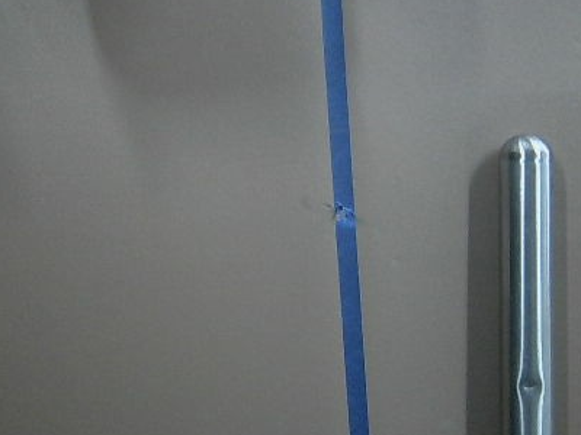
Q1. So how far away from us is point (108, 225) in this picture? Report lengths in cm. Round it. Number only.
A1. 33

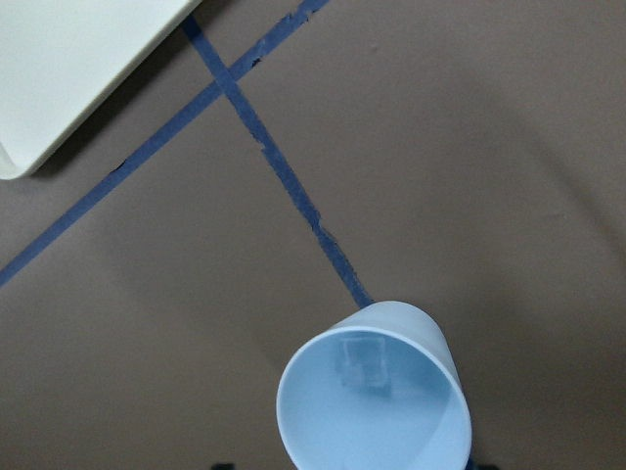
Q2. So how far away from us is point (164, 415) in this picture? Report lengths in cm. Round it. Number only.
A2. 31

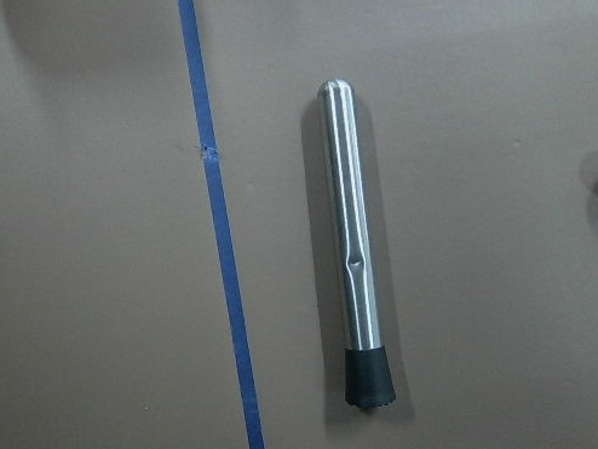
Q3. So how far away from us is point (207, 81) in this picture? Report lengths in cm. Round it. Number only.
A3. 37

